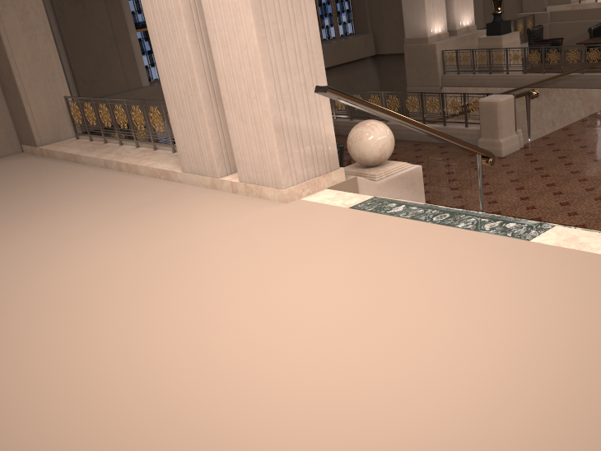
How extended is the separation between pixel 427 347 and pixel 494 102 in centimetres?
743

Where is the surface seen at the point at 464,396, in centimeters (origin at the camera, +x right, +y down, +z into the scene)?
(75, 78, 323)

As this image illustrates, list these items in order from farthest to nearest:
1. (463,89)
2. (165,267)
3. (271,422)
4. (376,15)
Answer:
(376,15) → (463,89) → (165,267) → (271,422)

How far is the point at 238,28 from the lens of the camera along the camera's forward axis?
6.38 m

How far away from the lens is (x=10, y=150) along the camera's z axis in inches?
451

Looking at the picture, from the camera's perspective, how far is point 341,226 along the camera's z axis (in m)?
5.80

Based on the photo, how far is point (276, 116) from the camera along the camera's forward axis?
255 inches

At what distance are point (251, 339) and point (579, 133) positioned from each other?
338 inches

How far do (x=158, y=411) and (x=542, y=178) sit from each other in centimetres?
709

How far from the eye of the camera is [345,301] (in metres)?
4.44

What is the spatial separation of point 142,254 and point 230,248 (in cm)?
75

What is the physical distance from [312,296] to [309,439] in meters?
1.55

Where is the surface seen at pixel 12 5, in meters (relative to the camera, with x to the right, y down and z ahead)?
(-3.89, -2.95, 10.58)

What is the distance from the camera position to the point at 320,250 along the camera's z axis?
5.36m

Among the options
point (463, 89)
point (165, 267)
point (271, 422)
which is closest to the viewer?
point (271, 422)

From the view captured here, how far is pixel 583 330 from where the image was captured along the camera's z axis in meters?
3.61

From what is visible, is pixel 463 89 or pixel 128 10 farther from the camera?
pixel 128 10

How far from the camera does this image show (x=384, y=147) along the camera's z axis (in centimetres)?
760

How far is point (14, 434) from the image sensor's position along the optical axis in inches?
142

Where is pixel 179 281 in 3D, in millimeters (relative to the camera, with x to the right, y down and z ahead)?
(-859, 407, 5234)

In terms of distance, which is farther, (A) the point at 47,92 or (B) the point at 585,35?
(B) the point at 585,35

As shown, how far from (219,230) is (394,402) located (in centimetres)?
324
